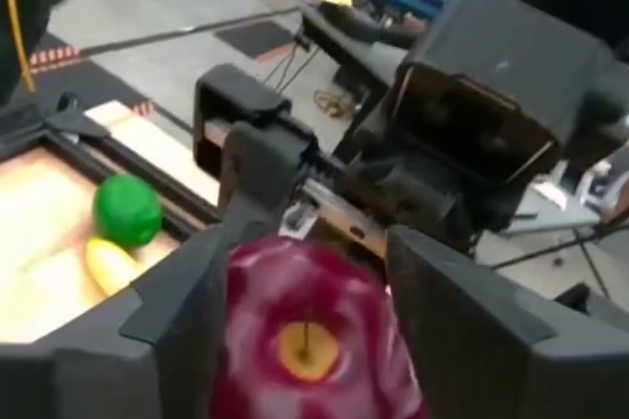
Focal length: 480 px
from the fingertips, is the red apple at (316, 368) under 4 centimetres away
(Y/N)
Y

